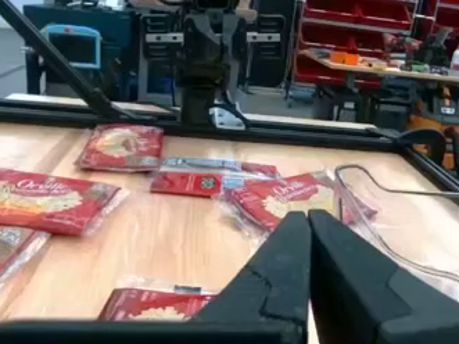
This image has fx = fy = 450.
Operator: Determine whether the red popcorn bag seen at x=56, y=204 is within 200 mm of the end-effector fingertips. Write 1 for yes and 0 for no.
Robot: 0
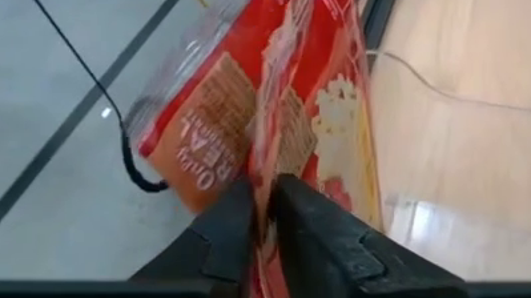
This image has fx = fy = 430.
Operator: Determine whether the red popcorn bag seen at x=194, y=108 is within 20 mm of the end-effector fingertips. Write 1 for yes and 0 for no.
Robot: 0
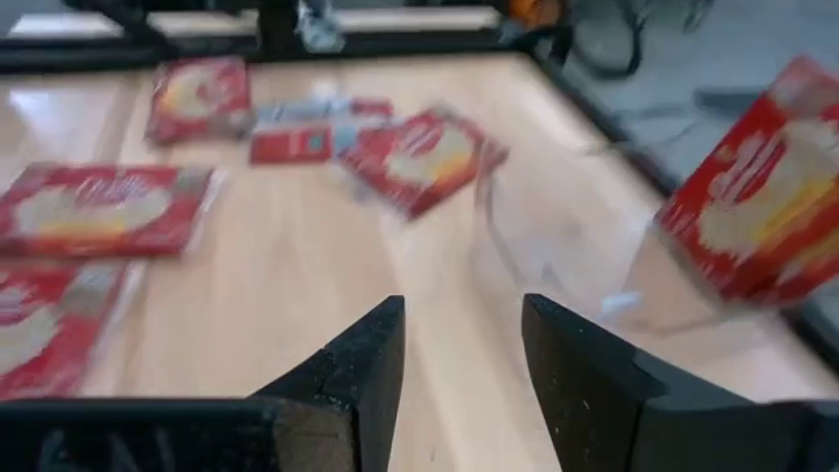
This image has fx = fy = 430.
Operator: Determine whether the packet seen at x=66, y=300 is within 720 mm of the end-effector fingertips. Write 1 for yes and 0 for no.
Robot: 1
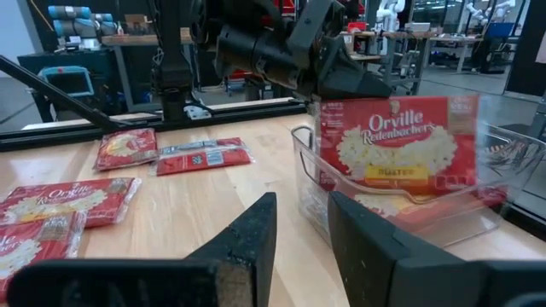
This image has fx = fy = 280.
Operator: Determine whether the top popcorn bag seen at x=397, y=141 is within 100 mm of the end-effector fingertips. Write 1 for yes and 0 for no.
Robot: 0
